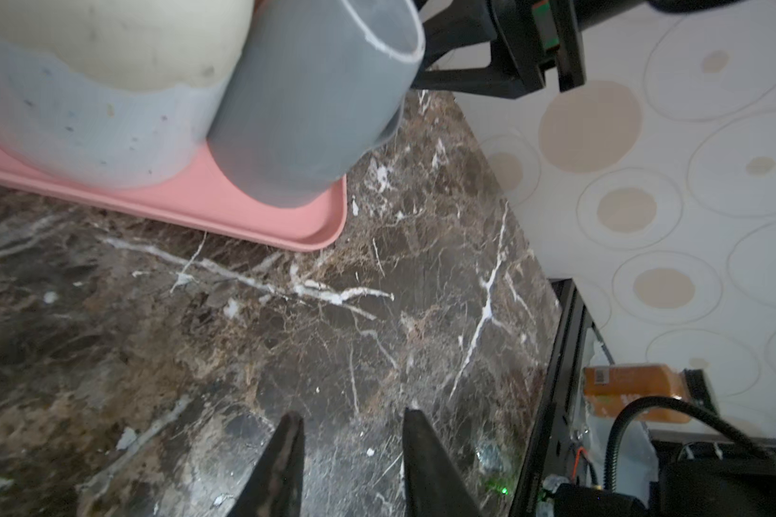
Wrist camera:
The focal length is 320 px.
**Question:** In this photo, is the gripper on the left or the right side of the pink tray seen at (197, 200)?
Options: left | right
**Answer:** right

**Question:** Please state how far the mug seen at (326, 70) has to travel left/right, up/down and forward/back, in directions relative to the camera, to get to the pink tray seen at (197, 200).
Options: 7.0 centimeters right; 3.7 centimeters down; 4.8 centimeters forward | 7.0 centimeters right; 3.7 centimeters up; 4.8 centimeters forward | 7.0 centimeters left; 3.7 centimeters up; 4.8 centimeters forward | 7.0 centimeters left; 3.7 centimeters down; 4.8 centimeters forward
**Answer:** 7.0 centimeters left; 3.7 centimeters down; 4.8 centimeters forward

